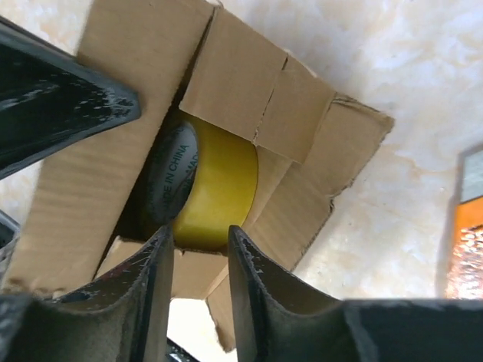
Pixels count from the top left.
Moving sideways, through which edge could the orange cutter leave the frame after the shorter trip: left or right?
right
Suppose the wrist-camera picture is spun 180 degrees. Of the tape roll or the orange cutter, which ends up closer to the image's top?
the orange cutter
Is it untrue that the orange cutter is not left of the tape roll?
no
